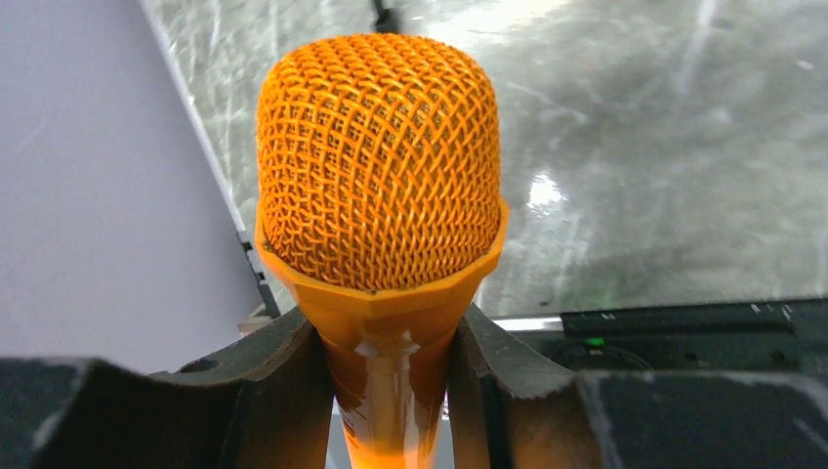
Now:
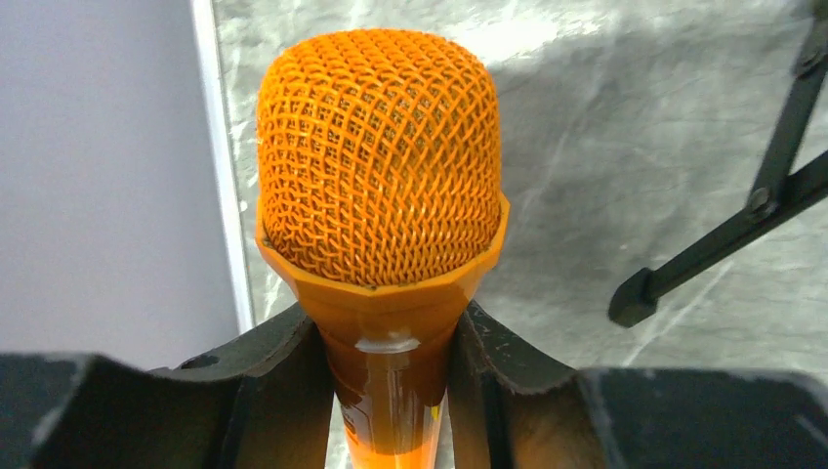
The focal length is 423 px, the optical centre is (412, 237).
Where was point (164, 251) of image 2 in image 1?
[156, 145]
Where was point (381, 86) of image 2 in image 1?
moved
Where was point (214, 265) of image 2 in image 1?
[195, 157]
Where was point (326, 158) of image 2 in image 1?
moved
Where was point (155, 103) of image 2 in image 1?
[126, 51]
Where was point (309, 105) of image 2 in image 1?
moved
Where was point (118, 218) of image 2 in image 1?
[119, 120]
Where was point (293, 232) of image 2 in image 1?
moved
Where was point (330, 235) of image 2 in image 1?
moved
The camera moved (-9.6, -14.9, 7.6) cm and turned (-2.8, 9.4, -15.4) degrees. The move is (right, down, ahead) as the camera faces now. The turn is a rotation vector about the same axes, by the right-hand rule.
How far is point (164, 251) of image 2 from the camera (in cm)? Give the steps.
Same point in image 1: (156, 145)
Lens distortion: small
With the camera's turn undone = (156, 145) rotated by (2.8, -9.4, 15.4) degrees = (88, 27)
Parallax in y = 27 - 251 = -224 px
Pixels from centre = 27 - 237 = -210 px
Depth = (focal length * move down - pixels from centre * move ahead) / parallax = (423 * (-14.9) - (-210) * 7.6) / (-224) = (-6302.7 - (-1596)) / (-224) = -4706.7 / (-224) = 21.0 cm
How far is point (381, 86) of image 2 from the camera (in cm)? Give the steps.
Same point in image 1: it moved, so can't triangulate
Depth: about 6.9 cm
